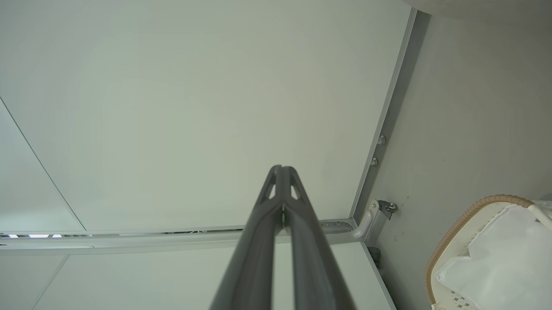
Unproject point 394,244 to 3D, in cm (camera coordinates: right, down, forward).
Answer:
(43.4, 32.8, 75.8)

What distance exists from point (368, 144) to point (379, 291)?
49.9 centimetres

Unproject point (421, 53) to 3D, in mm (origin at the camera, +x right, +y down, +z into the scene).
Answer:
(435, -302, 614)

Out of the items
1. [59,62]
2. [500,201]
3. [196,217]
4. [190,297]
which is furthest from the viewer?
[196,217]

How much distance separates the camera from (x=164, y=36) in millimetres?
540

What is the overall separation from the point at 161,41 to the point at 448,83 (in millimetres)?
754

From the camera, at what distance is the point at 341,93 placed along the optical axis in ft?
2.138

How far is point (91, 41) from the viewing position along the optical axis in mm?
526

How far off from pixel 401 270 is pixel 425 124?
0.508 meters

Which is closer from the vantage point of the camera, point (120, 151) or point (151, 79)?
point (151, 79)

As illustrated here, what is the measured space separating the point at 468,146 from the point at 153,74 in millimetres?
828

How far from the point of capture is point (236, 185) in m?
0.818

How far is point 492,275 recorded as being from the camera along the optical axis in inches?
14.45

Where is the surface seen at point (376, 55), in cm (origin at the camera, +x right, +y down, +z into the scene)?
(28.9, -28.4, 59.8)

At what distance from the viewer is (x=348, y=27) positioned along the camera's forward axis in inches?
21.82

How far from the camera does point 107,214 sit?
2.769 ft

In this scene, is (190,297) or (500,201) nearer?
(500,201)

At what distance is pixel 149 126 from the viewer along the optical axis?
2.170 ft

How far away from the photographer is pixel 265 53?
1.898 feet

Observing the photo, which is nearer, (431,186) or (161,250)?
(431,186)

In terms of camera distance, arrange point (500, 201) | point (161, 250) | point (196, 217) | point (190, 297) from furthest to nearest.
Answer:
point (196, 217), point (161, 250), point (190, 297), point (500, 201)

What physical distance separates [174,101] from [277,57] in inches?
13.05

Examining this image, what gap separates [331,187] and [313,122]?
30.9cm
